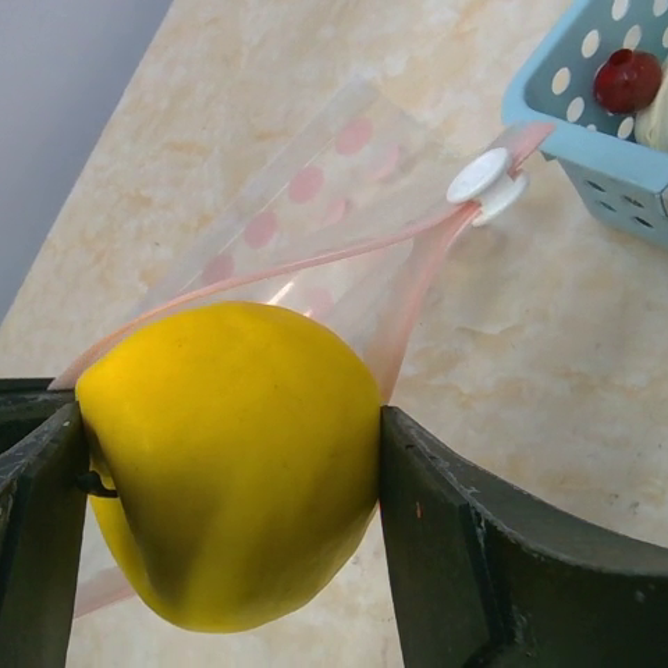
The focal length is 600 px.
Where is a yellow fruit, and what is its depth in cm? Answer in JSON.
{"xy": [228, 400], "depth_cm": 11.9}
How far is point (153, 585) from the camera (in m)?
0.127
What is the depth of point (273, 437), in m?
0.118
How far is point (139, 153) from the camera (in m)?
0.528
